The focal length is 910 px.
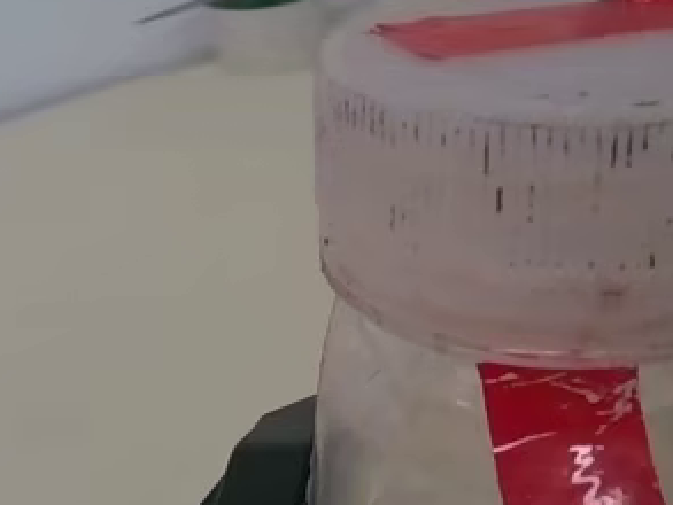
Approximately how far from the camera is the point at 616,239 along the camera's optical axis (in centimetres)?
5.7

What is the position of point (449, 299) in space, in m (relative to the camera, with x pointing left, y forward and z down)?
(-0.008, 0.062, 0.003)

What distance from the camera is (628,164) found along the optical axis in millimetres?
55

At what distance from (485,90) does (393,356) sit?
0.021m

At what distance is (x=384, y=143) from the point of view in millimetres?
61

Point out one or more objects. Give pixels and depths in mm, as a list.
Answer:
- cap [561, 177]: 56 mm

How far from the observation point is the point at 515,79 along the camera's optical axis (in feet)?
0.195

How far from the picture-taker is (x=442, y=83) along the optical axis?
0.060 meters

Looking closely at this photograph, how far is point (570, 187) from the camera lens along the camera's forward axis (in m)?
0.056

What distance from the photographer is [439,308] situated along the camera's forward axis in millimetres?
63

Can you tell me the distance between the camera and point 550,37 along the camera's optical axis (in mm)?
65

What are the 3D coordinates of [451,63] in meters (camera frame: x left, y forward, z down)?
(-0.008, 0.062, -0.013)
